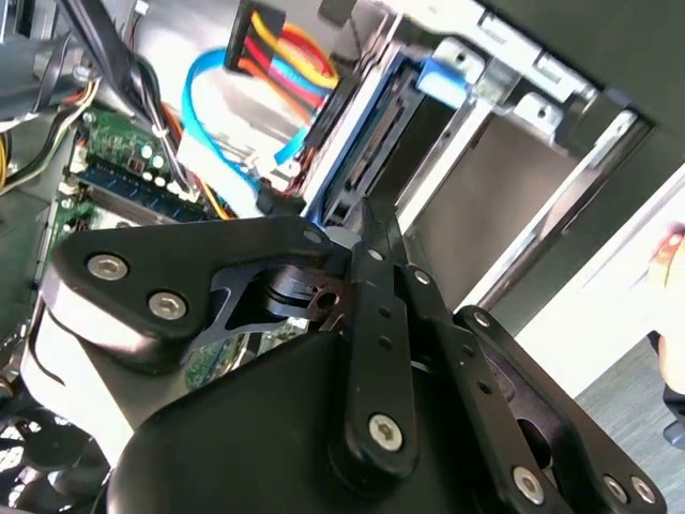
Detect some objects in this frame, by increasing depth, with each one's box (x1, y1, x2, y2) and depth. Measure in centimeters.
- black cable: [31, 33, 71, 114], 21.1 cm
- black cable: [330, 52, 360, 73], 26.7 cm
- black cable: [5, 107, 77, 186], 28.3 cm
- black cable: [74, 118, 90, 145], 28.9 cm
- black memory slot: [76, 158, 212, 224], 29.2 cm
- green circuit board: [83, 108, 169, 179], 29.7 cm
- green circuit board: [47, 193, 94, 261], 32.5 cm
- green circuit board: [186, 336, 242, 391], 39.5 cm

